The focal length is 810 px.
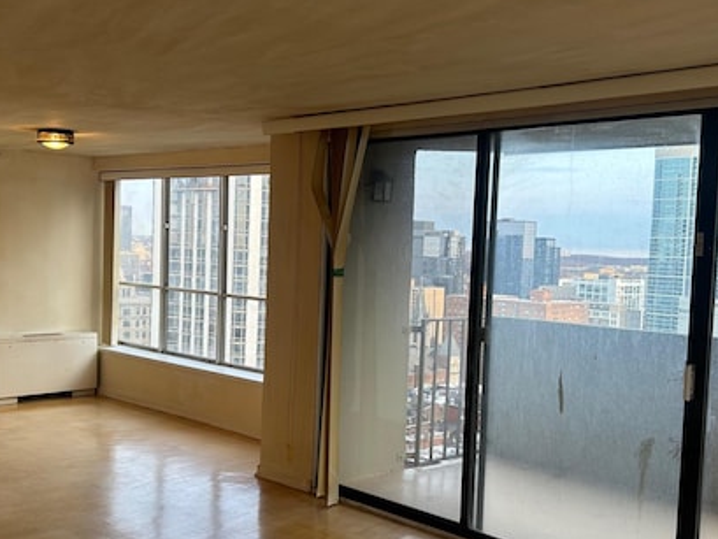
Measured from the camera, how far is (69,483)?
17.0ft

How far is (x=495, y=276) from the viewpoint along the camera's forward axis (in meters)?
4.29

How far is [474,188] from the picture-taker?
14.4 feet

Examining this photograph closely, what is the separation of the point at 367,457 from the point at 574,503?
1458 millimetres

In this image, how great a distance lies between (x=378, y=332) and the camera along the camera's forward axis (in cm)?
496

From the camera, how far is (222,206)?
7.06 m

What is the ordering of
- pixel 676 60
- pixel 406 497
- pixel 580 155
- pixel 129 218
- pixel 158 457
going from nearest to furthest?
pixel 676 60 → pixel 580 155 → pixel 406 497 → pixel 158 457 → pixel 129 218

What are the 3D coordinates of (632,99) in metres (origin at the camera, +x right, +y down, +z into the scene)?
(1.25, -0.77, 3.71)

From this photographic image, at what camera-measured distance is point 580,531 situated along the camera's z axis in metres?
3.91

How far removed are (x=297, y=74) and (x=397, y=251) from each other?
4.85 ft

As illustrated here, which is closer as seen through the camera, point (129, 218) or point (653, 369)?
point (653, 369)

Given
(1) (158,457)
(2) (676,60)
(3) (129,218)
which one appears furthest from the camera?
(3) (129,218)

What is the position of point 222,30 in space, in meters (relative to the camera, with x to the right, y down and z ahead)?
(-0.49, -0.85, 2.95)

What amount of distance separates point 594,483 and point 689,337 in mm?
843

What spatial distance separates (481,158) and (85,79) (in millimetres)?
2034

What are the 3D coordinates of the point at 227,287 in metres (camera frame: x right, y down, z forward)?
(-1.13, 0.15, 7.03)

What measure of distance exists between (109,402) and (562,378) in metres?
5.06

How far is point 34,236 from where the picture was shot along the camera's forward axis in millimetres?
7799

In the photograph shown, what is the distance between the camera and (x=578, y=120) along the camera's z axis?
155 inches

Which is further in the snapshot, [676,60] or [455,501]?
[455,501]

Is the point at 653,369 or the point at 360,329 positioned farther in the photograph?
the point at 360,329

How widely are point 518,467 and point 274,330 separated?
201cm

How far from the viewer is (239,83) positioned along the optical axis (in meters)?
3.95
